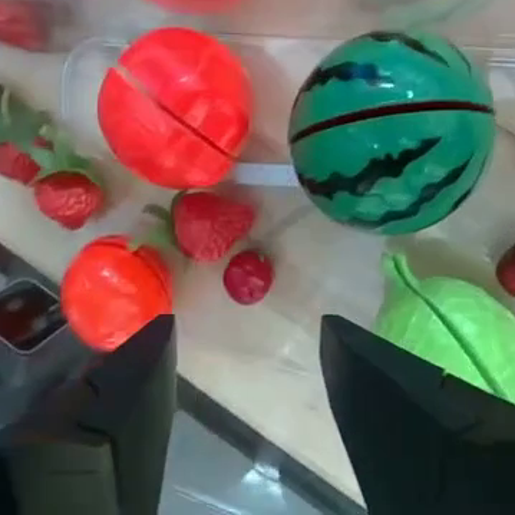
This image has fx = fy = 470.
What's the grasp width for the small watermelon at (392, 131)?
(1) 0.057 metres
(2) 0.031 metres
1
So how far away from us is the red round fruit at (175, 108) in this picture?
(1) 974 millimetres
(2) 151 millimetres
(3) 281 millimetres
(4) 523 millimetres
2
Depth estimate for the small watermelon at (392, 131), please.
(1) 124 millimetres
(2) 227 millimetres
1
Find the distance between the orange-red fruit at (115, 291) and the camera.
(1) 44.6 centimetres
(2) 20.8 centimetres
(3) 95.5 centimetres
2
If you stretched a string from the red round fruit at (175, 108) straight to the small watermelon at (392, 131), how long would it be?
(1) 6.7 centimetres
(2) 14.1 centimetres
1
